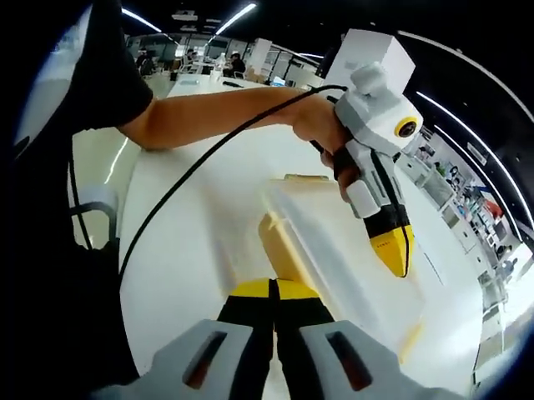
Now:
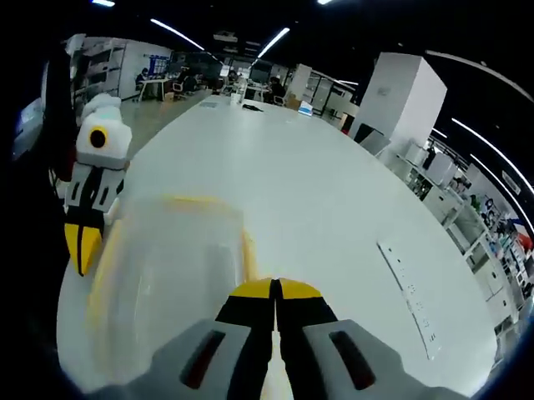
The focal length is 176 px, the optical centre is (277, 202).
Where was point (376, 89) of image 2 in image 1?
[343, 63]
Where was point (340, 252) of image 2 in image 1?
hidden
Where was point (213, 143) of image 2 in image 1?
hidden
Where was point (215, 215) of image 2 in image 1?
[285, 194]
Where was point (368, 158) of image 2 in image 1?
hidden
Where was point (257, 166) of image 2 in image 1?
[282, 143]
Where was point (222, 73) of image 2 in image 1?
[177, 54]
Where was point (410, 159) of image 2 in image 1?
hidden
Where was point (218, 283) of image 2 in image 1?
[326, 255]
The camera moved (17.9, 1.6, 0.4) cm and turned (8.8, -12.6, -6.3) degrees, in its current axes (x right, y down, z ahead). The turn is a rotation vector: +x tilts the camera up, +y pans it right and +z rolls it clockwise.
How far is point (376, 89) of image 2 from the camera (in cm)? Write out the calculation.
Same point in image 1: (343, 63)
Lens distortion: too large to triangulate
Depth by eye ≈ 240.0 cm
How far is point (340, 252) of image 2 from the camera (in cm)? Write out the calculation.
Same point in image 1: hidden, so can't triangulate
Depth by eye ≈ 29.4 cm
